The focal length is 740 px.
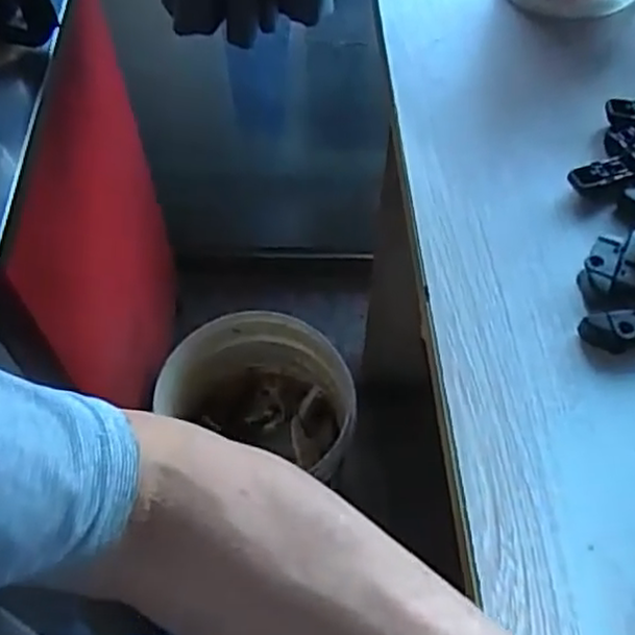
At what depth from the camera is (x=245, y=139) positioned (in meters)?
1.402

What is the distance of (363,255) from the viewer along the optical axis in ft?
4.265

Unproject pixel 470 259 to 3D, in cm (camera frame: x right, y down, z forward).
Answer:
(9.5, -3.7, 45.7)

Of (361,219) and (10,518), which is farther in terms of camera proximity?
(361,219)

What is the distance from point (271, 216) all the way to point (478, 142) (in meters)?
1.110

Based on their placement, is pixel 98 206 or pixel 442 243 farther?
pixel 98 206

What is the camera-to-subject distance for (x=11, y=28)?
1.961 ft

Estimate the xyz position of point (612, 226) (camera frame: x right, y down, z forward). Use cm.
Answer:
(18.3, -5.7, 45.4)

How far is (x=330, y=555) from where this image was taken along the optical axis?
12.07 inches

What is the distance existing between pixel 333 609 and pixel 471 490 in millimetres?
114

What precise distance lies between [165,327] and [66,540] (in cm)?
90.3

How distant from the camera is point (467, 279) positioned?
448 mm

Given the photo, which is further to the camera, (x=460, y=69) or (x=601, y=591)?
(x=460, y=69)

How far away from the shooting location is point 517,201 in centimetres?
48.7

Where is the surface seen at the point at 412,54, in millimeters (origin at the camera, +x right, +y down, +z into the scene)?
(72, -200, 552)

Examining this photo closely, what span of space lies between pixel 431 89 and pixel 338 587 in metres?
0.382

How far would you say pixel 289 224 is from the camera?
1.616 metres

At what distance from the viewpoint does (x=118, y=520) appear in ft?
0.987

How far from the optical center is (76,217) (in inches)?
40.38

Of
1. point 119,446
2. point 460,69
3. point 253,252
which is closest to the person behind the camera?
point 119,446

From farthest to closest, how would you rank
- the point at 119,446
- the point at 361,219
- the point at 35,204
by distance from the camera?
1. the point at 361,219
2. the point at 35,204
3. the point at 119,446

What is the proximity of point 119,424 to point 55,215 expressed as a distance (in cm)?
77.4

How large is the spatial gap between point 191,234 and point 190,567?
1439 millimetres
